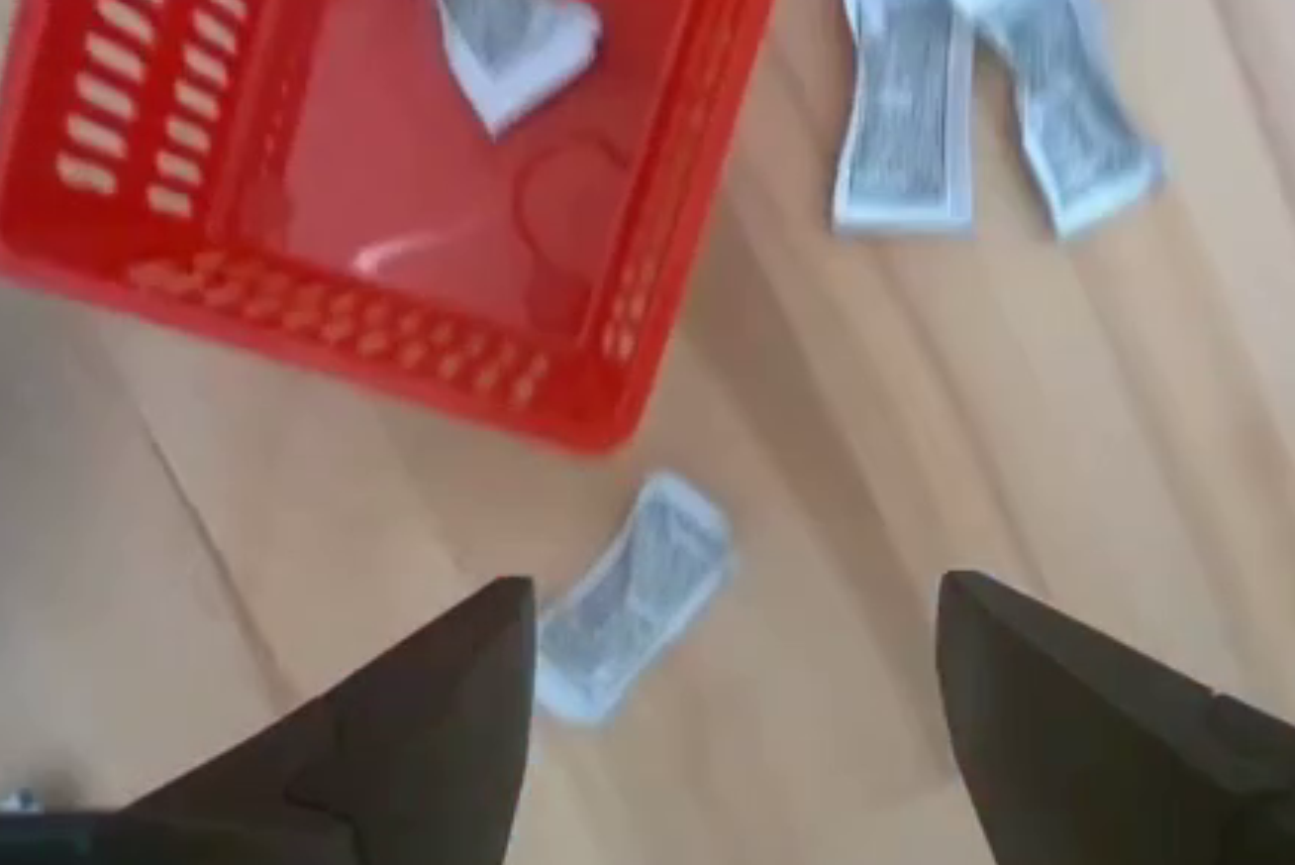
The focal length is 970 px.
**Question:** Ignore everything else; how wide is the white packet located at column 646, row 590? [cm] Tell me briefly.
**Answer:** Looks like 2.5 cm.

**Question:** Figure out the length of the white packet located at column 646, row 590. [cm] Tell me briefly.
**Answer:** 6.0 cm, roughly.

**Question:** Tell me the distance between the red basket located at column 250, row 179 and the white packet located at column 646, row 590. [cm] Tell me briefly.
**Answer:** Just about 12.4 cm.

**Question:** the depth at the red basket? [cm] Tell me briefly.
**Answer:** Approximately 20.7 cm.

